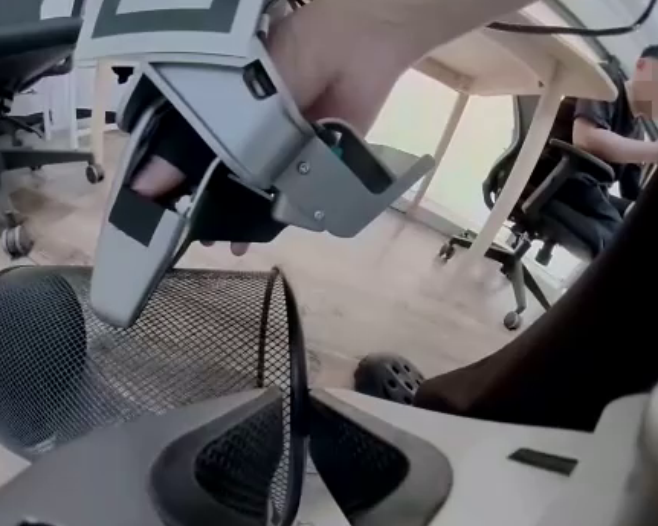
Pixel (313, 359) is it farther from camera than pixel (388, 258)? No.
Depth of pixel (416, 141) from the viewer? About 133.6 centimeters.
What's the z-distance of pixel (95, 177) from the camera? About 49.2 centimeters.
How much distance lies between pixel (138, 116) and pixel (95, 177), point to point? About 78.1 centimeters.
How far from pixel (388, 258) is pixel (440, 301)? About 20.9 centimeters.
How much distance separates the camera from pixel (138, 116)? About 8.4 centimeters.
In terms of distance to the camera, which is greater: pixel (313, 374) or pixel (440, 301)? Pixel (440, 301).
